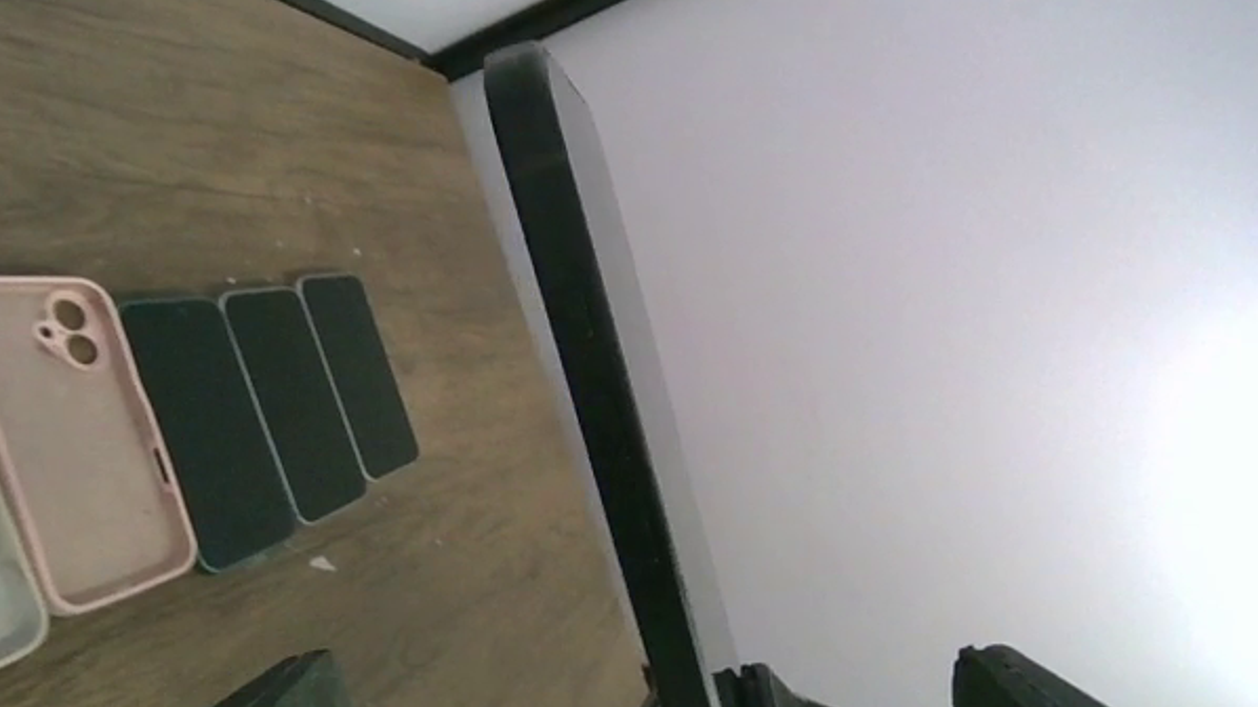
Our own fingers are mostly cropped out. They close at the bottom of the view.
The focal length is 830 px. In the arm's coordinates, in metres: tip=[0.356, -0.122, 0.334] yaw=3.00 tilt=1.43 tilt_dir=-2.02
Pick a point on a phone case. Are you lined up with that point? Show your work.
Phone case: at (68, 426)
Going straight down, the gripper lands: left of the image
Offset right in the image ≈ 0.046 m
Offset up in the image ≈ 0.215 m
Image right, in the arm's axes = (cos(yaw), sin(yaw)) = (cos(3.00), sin(3.00)) = (-0.990, 0.141)
Image up, in the arm's axes = (-sin(yaw), cos(yaw)) = (-0.141, -0.990)
Move = offset right × image right + offset up × image up = 0.046 × (-0.990, 0.141) + 0.215 × (-0.141, -0.990) = (-0.076, -0.206) m
New position = tip + move = (0.356, -0.122) + (-0.076, -0.206) = (0.280, -0.328) m
Length of the move = √((-0.076)² + (-0.206)²) = 0.220 m
Lined up (within 0.02 m)? 0.220 ≥ 0.02, so no
